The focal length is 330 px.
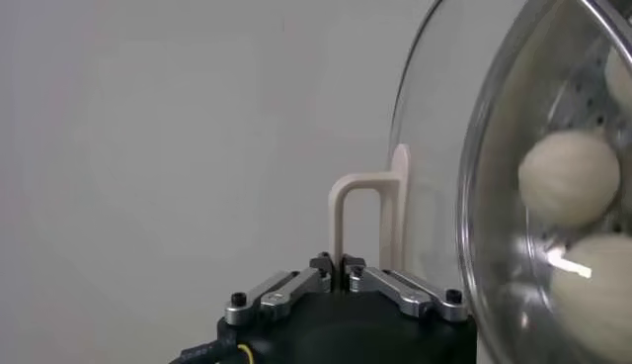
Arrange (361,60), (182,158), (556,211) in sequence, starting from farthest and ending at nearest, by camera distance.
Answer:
(182,158)
(361,60)
(556,211)

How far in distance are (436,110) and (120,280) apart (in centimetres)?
61.4

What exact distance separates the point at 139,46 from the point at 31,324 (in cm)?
54.9

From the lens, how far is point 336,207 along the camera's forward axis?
22.5cm

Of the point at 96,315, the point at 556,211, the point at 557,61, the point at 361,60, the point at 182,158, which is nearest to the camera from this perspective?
the point at 556,211

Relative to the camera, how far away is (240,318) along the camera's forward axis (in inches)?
5.74

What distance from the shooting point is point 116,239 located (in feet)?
1.851

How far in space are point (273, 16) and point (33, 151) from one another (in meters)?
0.465

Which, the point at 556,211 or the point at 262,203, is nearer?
the point at 556,211

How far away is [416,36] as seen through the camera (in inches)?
19.31

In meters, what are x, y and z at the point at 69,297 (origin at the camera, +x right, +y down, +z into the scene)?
(-0.455, 0.204, 0.585)

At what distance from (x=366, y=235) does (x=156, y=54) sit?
0.447 metres

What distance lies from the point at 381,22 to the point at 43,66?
21.48 inches

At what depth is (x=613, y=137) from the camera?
24.6 cm

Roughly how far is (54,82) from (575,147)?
0.702 m

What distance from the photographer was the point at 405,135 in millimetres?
518

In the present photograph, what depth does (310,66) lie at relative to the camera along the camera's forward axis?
1.643ft

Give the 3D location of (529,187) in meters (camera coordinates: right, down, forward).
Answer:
(0.175, 0.002, 0.267)

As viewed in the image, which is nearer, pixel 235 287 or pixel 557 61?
pixel 557 61

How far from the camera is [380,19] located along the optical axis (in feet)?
1.600

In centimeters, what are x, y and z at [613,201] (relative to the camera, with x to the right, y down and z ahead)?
(21.9, 1.2, 23.9)

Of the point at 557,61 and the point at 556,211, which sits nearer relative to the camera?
the point at 556,211

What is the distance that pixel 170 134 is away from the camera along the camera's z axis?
530mm
